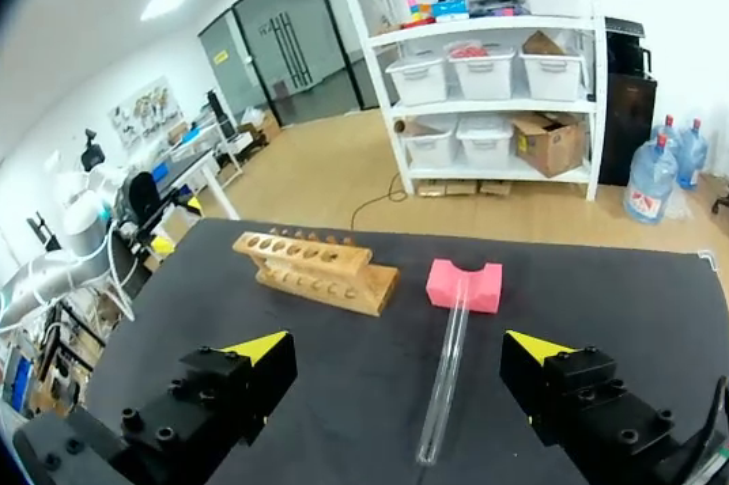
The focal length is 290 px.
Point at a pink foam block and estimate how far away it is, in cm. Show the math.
Position in the image: (484, 284)
Edge pixels: (427, 283), (500, 289)
Size in pixels = √((500 - 427)² + (289 - 283)²) = 73 px
Actual size ≈ 8.1 cm
Distance from the camera = focal length · actual size / size in pixels = 290 · 8.1 / 73 = 32.2 cm
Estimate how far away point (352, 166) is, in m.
2.369
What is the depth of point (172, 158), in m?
2.860
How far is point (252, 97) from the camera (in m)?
3.766
